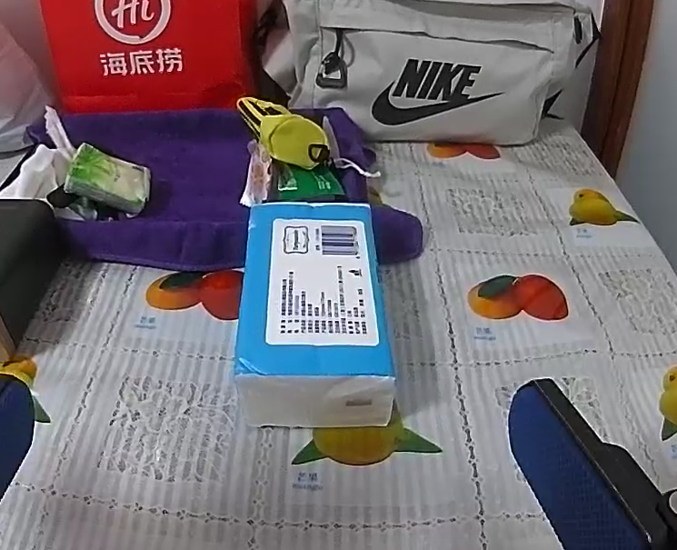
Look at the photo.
Query: Out of the spot at pixel (167, 107) and the spot at pixel (303, 357), which one is the farther away? Answer in a sentence.
Result: Between the spot at pixel (167, 107) and the spot at pixel (303, 357), the greater distance from the camera belongs to the spot at pixel (167, 107).
Query: Out of the spot at pixel (54, 548) and the spot at pixel (488, 229), which one is the farther away? Answer in a sentence.
Result: Between the spot at pixel (54, 548) and the spot at pixel (488, 229), the greater distance from the camera belongs to the spot at pixel (488, 229).
Query: Out of the spot at pixel (391, 237) and the spot at pixel (443, 180), which one is the farther away? Answer in a sentence.
Result: Between the spot at pixel (391, 237) and the spot at pixel (443, 180), the greater distance from the camera belongs to the spot at pixel (443, 180).
Query: Between the spot at pixel (54, 548) and the spot at pixel (488, 229), how far is it? Answer in a sentence.
Result: A straight line from the spot at pixel (488, 229) to the spot at pixel (54, 548) would be 0.417 m long.
Query: Compute the depth of the spot at pixel (497, 66) in camera coordinates. Answer in a sentence.
Result: The spot at pixel (497, 66) appears at a camera distance of 0.555 m.
